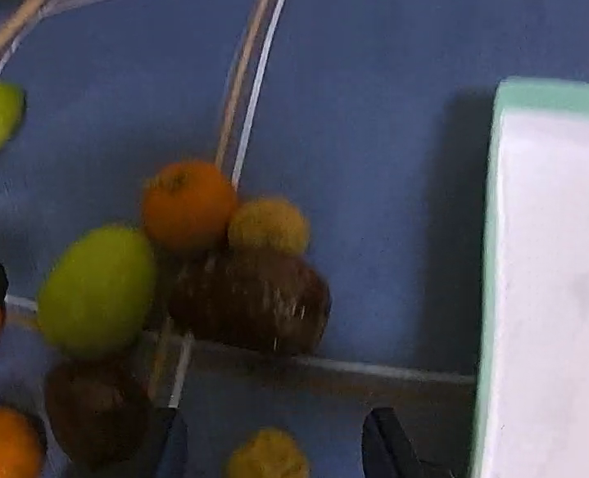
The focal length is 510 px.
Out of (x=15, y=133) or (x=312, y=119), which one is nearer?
(x=312, y=119)

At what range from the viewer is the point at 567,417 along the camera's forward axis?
0.13 meters

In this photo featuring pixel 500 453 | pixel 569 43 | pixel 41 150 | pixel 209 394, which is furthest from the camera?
pixel 41 150

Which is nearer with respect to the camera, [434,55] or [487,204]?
[487,204]

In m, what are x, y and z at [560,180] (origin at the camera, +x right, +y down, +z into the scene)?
(0.098, -0.024, 0.166)

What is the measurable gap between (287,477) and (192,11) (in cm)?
24.8

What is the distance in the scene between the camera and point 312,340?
147 mm

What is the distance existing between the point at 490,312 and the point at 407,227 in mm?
55

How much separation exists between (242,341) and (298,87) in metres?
0.12

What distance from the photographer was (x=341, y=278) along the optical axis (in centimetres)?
16.8

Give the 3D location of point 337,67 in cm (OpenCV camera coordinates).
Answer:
(1.9, -7.7, 21.4)

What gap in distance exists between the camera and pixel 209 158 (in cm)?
20.6

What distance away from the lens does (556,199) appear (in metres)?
0.16

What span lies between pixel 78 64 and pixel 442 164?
218 millimetres

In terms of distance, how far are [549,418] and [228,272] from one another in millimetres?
108

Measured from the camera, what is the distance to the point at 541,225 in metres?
0.16

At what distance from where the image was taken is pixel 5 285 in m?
0.17

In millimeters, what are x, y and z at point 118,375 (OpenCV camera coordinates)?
(-56, 43, 149)

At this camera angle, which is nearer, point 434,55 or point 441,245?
point 441,245

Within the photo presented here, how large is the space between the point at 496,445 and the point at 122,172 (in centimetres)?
18.4

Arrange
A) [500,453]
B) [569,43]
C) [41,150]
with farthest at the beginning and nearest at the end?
[41,150] > [569,43] > [500,453]

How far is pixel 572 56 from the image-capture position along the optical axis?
0.621ft

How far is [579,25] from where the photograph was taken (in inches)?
7.81
